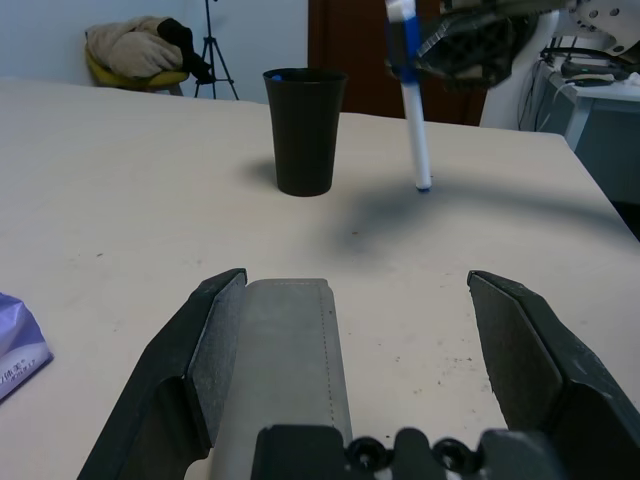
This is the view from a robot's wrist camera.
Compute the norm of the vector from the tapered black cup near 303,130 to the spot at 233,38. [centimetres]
About 207.0 cm.

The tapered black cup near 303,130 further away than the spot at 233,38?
No.

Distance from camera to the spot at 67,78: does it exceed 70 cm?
Yes.

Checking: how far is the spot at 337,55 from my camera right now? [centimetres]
About 199.2 cm.

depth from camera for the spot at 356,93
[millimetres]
About 2072 mm.

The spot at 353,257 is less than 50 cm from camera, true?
Yes.

